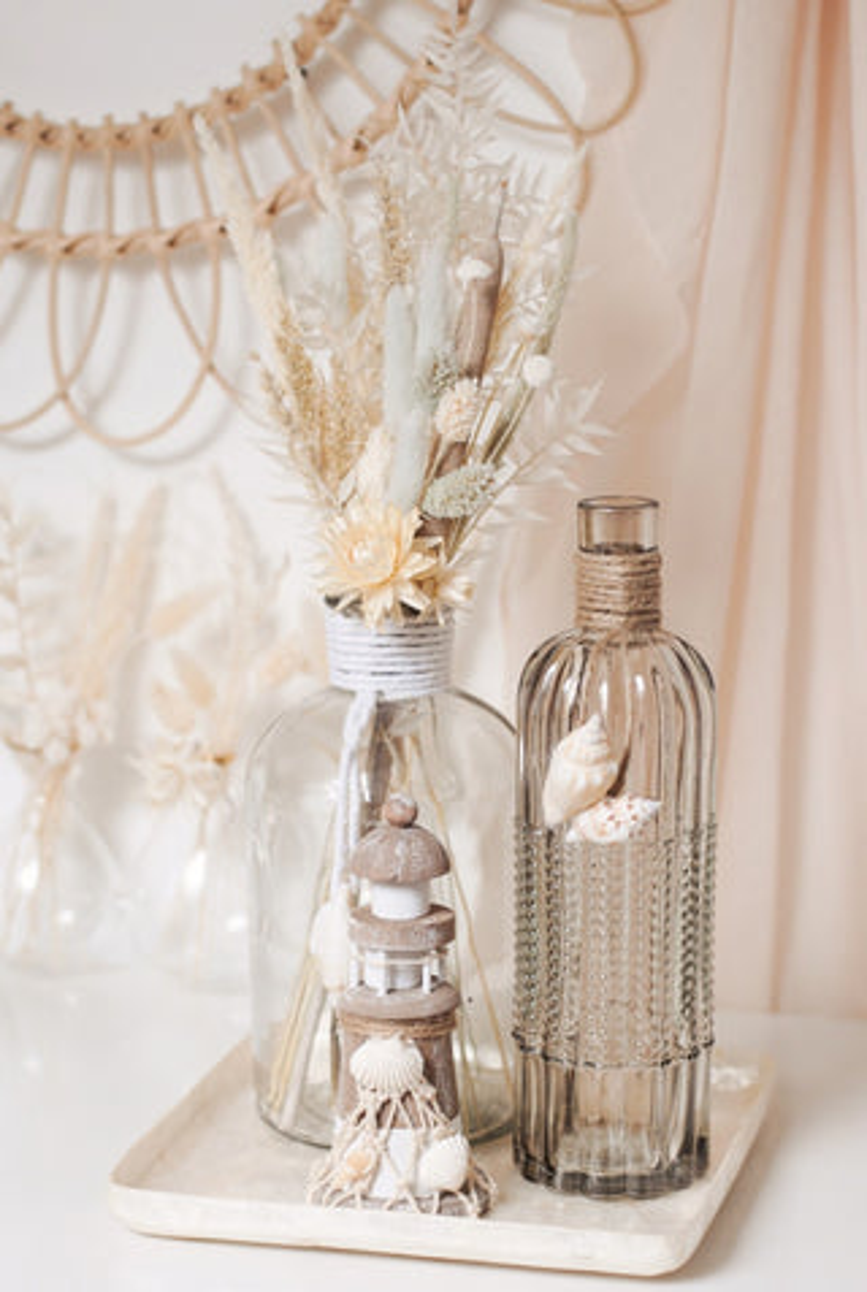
Operator: Please tell me whether the spot at 781,448 or the white stone tray at pixel 524,1222 is farther from the camera.
Robot: the spot at 781,448
Operator: Please tell me whether the miniature lighthouse ornament at pixel 402,1041 or the spot at 74,304 is farther from the camera.
Robot: the spot at 74,304
Operator: Please tell me whether the spot at 201,935 or the spot at 635,524 is farther from the camera.
Robot: the spot at 201,935
Operator: distance from camera to the ribbed glass bottle at pixel 619,884?
Robot: 1034 millimetres
